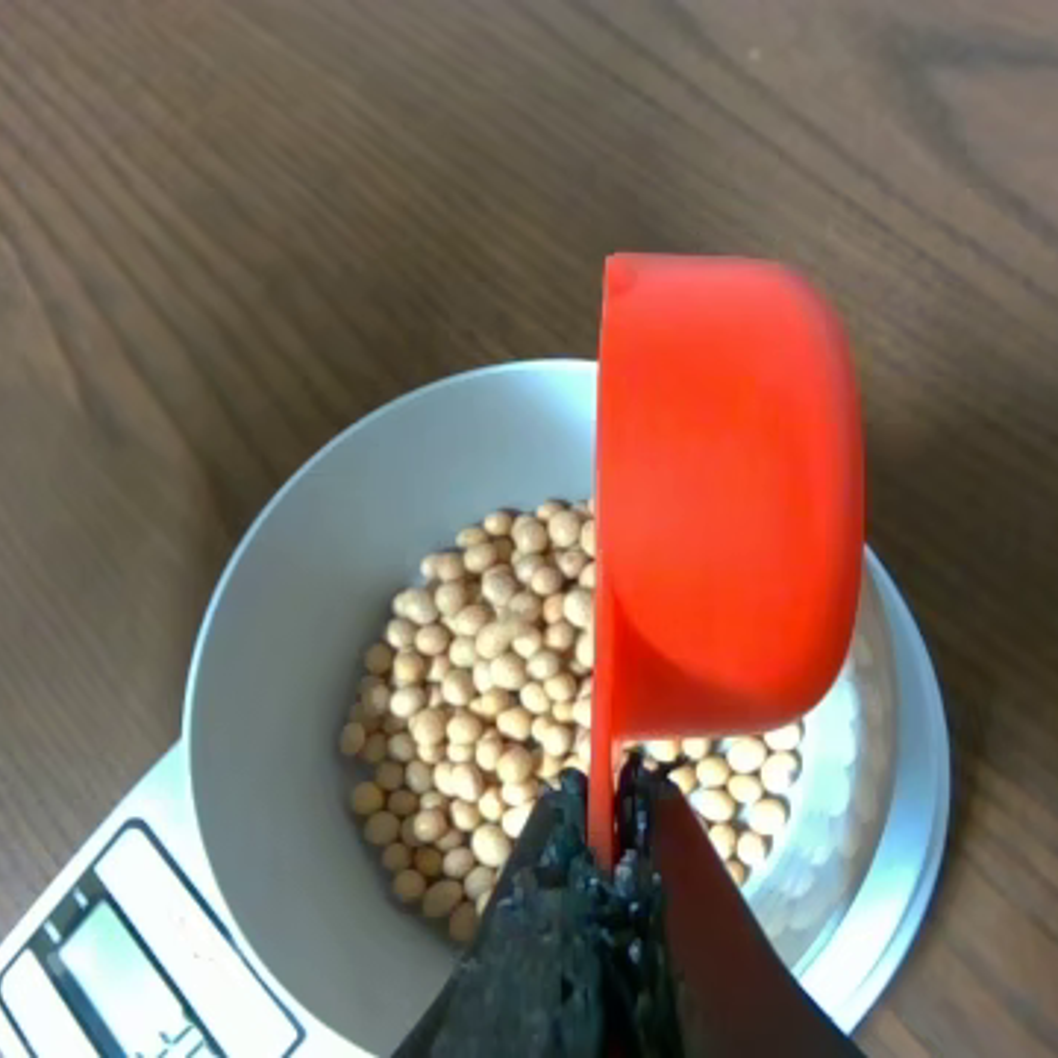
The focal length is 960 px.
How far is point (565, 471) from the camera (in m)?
0.196
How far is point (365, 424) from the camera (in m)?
0.177
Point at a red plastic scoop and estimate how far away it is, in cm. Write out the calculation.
Pixel: (730, 451)
Edges: (597, 558), (858, 564)
Span in the image = √((858 - 597)² + (564 - 558)²) = 261 px
Physical span ≈ 2.7 cm
Distance from the camera = focal length · physical span / span in the image = 960 · 2.7 / 261 = 9.9 cm
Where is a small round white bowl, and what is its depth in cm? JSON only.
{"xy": [477, 445], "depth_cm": 19.0}
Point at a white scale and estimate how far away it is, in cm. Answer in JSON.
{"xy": [124, 974], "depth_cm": 21.8}
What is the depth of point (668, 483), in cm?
9.4
